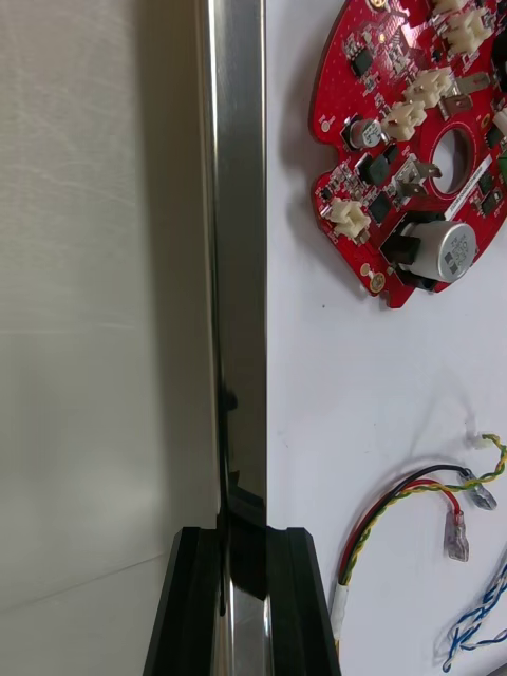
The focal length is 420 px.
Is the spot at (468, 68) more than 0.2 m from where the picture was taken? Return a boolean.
false
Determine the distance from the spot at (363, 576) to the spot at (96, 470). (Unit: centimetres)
11.8
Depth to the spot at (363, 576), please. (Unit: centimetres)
16.3
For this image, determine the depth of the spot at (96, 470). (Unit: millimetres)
106
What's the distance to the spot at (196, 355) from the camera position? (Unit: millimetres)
109
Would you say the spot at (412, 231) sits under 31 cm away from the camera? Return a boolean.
true
